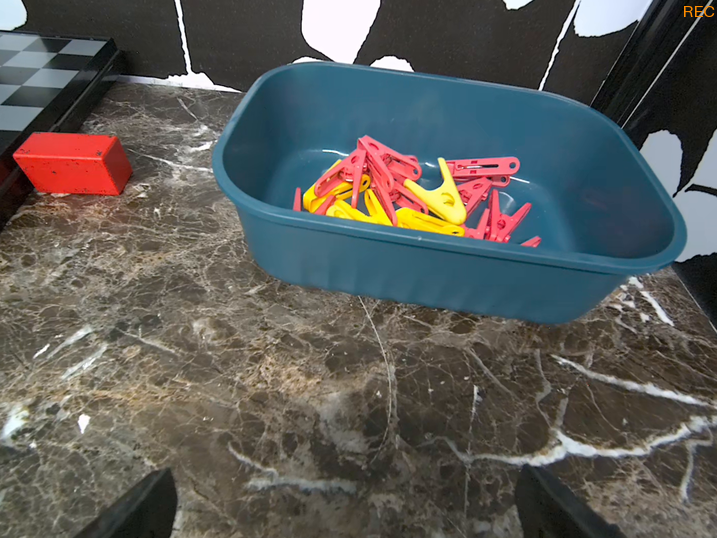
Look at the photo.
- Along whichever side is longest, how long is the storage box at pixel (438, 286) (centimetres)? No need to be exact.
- approximately 24 centimetres
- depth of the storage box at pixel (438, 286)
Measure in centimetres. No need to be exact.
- approximately 19 centimetres
